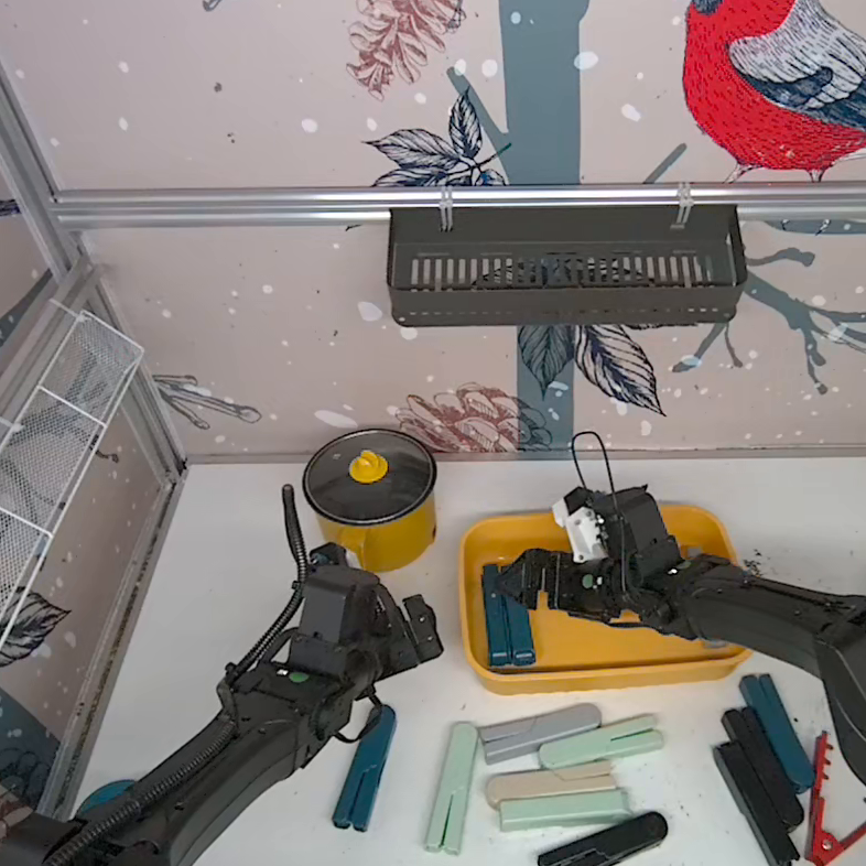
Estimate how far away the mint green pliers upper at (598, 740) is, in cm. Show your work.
Physical size ≈ 14.8 cm
Endpoints: (536, 754), (661, 727)
Size in the image = √((661 - 536)² + (754 - 727)²) = 128 px
Focal length ≈ 800 px
Distance from the camera = focal length · physical size / size in the image = 800 · 14.8 / 128 = 92.5 cm
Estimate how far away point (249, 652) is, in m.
0.683
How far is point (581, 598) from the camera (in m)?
0.870
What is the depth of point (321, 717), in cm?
63.6
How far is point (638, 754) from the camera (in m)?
0.921
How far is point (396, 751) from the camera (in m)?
0.930
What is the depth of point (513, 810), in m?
0.853
